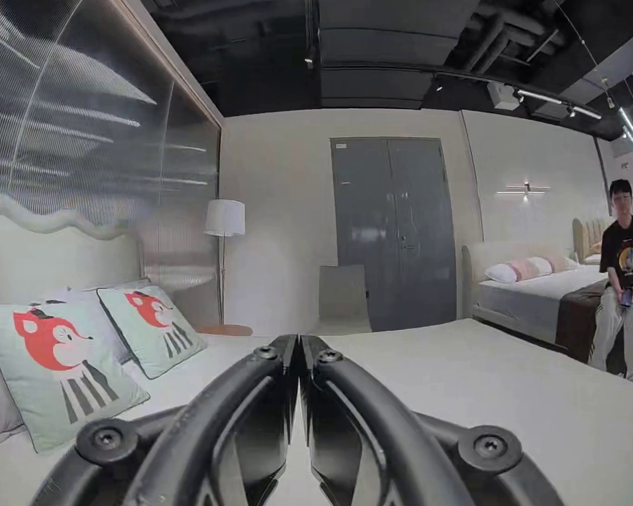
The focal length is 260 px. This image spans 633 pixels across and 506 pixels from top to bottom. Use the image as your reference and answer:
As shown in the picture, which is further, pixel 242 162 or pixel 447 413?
pixel 242 162

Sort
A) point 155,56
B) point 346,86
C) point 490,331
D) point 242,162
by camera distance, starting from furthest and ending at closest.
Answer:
point 242,162 → point 346,86 → point 155,56 → point 490,331

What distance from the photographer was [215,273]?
270.9 centimetres

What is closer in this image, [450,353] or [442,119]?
[450,353]

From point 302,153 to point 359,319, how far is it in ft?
6.639

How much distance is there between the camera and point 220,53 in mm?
2671

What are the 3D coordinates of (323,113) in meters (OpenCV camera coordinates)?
(0.096, -1.733, 2.942)

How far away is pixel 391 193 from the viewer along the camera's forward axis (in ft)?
9.601

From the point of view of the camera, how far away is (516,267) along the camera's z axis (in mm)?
2352

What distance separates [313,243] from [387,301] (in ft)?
3.537

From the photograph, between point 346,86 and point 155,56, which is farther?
point 346,86

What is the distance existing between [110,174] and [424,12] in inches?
100.19

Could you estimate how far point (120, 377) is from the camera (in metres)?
0.557

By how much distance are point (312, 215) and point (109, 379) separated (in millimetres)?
2582

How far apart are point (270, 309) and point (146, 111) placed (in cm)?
229.8

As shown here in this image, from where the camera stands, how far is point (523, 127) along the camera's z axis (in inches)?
113.71

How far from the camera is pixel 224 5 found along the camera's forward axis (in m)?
1.768

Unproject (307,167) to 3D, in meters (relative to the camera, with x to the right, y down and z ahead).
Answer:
(-0.106, -0.996, 2.934)

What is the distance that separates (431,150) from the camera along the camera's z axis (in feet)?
9.595

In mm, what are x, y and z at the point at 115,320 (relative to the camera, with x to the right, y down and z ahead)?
(-754, 277, 787)

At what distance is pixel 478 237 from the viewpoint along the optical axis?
2906 mm

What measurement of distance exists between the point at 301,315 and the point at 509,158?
11.531 ft

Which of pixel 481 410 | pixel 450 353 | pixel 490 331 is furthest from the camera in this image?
pixel 490 331
